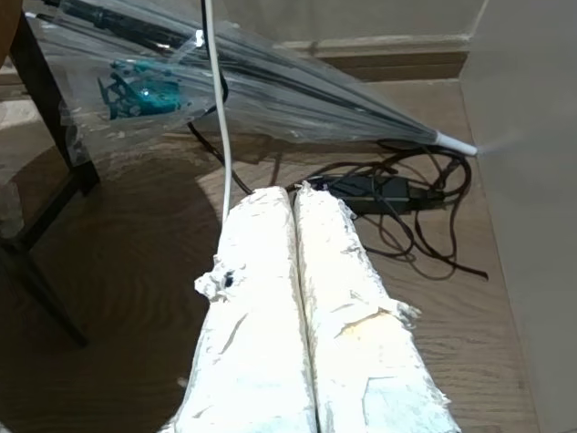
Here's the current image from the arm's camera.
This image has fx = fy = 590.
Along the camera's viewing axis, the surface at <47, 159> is 81.1 cm out.
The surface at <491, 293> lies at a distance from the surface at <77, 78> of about 57.3 cm.
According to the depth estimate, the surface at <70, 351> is 69.1 cm from the camera.
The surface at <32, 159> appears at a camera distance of 81.0 cm.
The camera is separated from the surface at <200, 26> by 72.2 cm.
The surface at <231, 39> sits 75.8 cm from the camera.
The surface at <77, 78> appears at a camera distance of 69.6 cm.
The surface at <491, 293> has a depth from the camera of 74.5 cm.
